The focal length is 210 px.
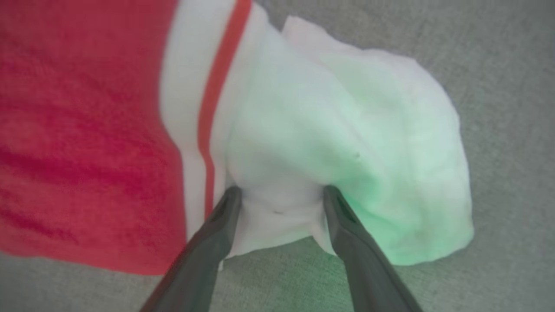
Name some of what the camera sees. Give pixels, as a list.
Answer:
- garment (303,130)

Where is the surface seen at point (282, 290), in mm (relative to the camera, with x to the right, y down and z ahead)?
(3, 75, 117)

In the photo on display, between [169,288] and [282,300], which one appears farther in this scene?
[282,300]

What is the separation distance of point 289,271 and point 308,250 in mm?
17

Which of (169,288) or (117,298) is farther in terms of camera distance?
(117,298)

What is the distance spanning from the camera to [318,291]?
0.117 metres

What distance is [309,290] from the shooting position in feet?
0.383

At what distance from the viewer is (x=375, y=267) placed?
0.212 ft

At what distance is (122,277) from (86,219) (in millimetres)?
37

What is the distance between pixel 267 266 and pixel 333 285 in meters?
0.038

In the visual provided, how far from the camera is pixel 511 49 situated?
87mm

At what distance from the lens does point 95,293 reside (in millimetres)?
114

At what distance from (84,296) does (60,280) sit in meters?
0.016

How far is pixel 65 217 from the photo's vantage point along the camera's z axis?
0.109 m

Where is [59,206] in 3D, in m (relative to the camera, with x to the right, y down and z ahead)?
(-0.116, 0.027, 0.108)

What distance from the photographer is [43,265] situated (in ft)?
0.359

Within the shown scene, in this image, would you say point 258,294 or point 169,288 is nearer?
point 169,288

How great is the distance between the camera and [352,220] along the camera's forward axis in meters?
0.082
